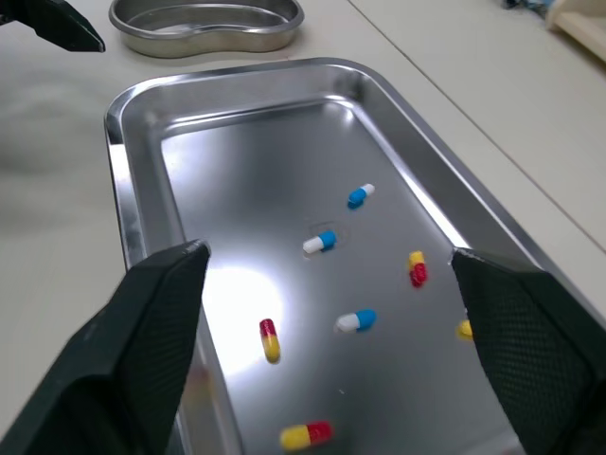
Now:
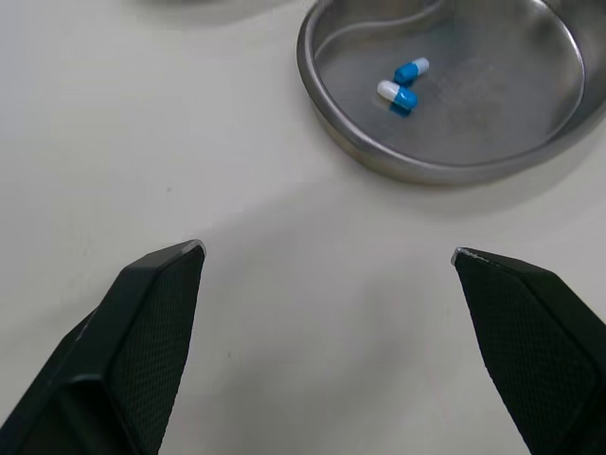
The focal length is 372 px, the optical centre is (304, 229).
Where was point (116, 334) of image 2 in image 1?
on the gripper
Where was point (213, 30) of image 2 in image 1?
out of view
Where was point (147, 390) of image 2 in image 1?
on the gripper
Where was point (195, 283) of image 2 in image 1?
on the gripper
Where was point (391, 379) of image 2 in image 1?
out of view
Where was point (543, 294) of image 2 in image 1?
on the gripper
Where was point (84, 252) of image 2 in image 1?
out of view
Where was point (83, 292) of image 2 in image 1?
out of view
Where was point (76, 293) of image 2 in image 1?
out of view
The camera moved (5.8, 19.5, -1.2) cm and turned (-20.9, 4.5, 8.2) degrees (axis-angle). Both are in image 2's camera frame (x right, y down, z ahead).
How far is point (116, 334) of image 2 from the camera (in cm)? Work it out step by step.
Same point in image 1: it moves with the camera, so can't triangulate
Estimated depth ≈ 5.9 cm
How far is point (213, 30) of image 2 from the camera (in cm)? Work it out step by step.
Same point in image 1: out of view, so can't triangulate
Estimated depth ≈ 18.1 cm
